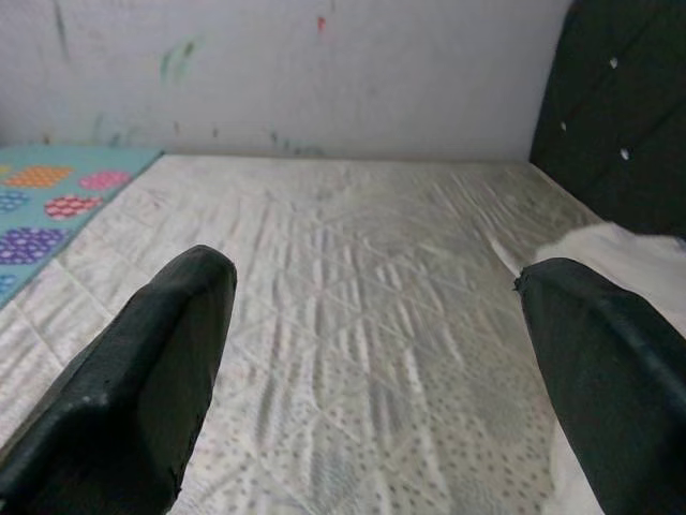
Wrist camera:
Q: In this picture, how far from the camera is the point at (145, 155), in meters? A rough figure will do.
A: It's roughly 1.33 meters from the lens.
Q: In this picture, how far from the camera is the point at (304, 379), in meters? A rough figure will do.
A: It's roughly 0.61 meters from the lens.
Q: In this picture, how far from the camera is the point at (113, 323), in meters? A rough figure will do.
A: It's roughly 0.07 meters from the lens.
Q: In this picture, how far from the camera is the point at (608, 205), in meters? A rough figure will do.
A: It's roughly 1.07 meters from the lens.
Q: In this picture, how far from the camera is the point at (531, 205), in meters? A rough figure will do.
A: It's roughly 1.14 meters from the lens.
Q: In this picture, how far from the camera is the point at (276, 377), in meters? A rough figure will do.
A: It's roughly 0.61 meters from the lens.
